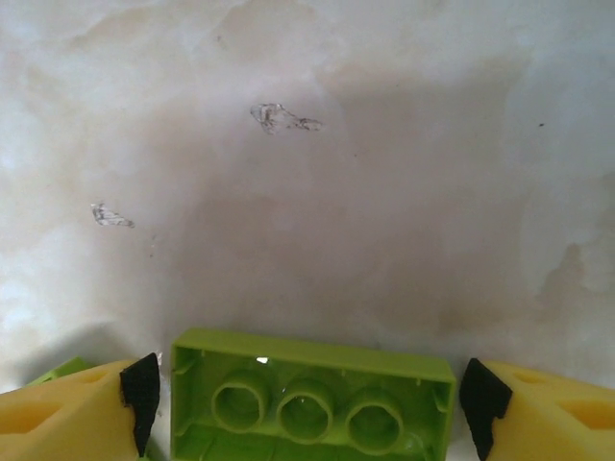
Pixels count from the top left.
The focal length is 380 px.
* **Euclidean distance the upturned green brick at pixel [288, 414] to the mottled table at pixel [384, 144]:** 6.8 cm
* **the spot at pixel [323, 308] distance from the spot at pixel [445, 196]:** 4.0 cm
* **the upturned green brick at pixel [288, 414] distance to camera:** 9.1 cm
